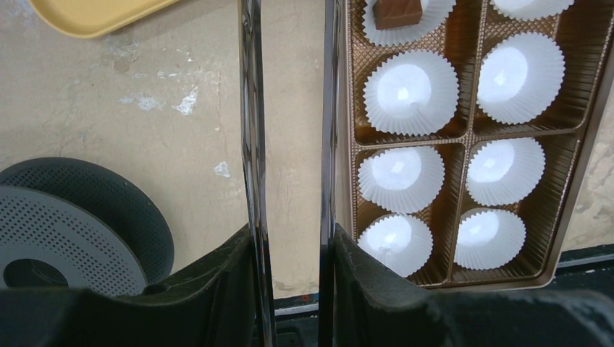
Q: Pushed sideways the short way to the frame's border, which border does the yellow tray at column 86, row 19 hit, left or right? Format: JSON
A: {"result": "left"}
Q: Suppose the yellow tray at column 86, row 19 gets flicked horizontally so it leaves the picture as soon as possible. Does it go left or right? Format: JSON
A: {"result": "left"}
